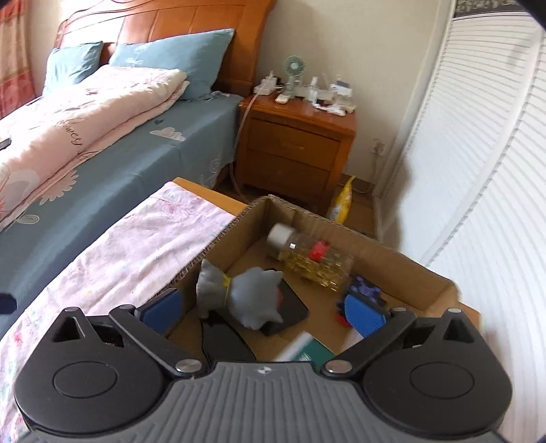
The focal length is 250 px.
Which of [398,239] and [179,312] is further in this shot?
[398,239]

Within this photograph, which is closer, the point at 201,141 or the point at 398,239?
the point at 201,141

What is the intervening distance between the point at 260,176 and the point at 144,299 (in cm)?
97.3

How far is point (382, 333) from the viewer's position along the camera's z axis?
0.234ft

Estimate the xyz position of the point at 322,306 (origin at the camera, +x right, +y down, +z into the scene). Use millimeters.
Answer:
(64, 78, 261)

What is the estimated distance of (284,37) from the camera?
98.3cm

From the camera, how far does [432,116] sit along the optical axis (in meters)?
0.87

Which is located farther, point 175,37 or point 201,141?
point 175,37

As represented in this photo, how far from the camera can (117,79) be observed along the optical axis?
0.78 metres

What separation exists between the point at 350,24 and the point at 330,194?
875 mm

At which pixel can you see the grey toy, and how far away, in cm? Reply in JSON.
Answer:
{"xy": [246, 293], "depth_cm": 20.6}

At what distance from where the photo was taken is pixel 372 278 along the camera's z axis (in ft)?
0.91

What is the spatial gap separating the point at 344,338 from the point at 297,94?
1.13 metres

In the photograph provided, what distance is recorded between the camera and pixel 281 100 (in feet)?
3.14

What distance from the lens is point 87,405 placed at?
0.114ft

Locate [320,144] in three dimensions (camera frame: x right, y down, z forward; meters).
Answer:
(0.227, -0.360, 0.960)

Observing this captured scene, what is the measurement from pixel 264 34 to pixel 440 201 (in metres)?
1.10

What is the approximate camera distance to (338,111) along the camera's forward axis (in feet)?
3.23
